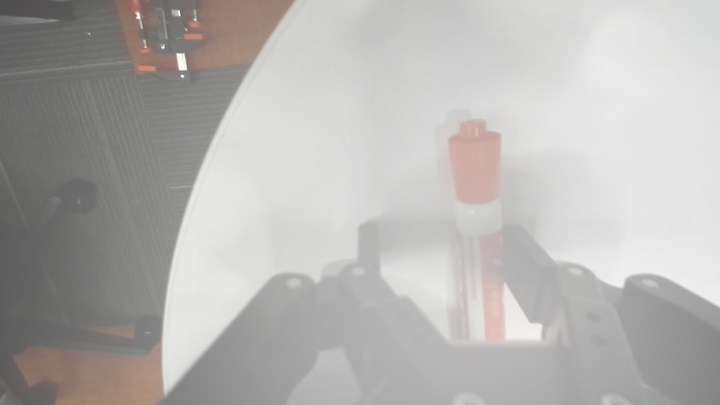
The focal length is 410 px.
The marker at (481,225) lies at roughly 6.0 inches from the camera.
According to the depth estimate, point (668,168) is 6.1 inches from the camera.
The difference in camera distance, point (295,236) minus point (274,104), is 1.0 inches.
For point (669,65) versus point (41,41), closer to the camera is point (669,65).
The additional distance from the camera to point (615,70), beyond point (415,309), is 1.6 inches.
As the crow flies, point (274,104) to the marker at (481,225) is 3.3 inches.
